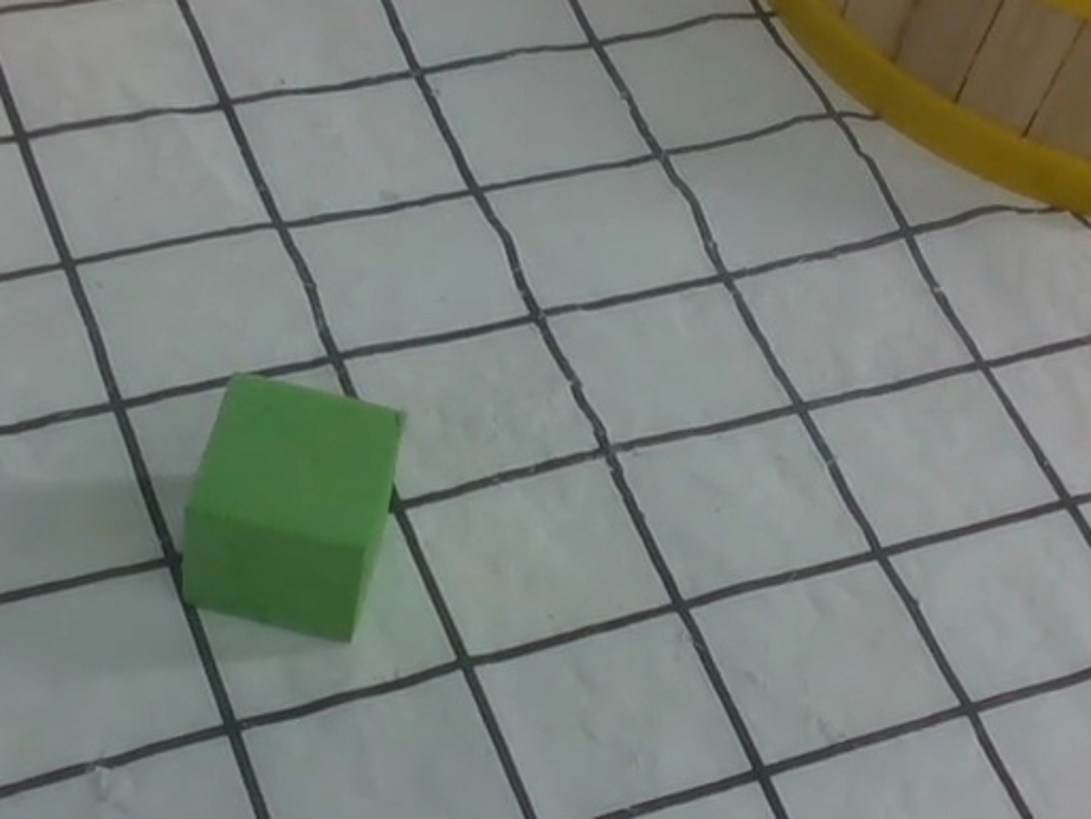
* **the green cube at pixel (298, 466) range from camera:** 36.7 cm
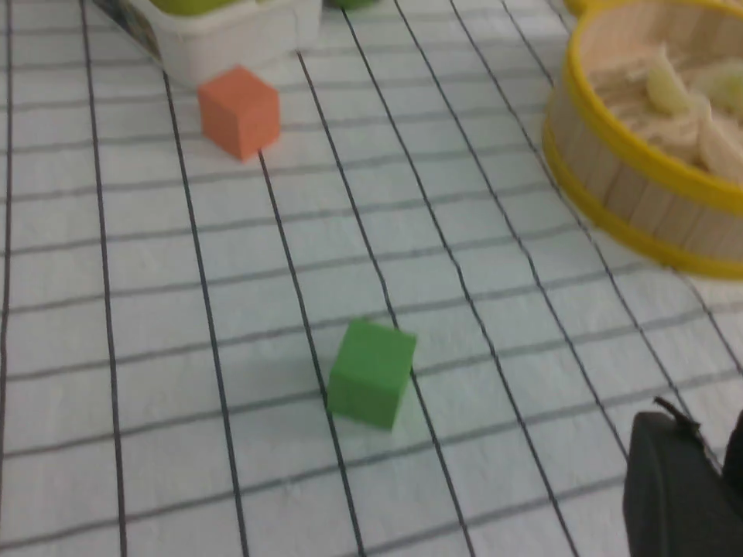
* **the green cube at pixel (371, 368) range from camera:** 33.8 cm
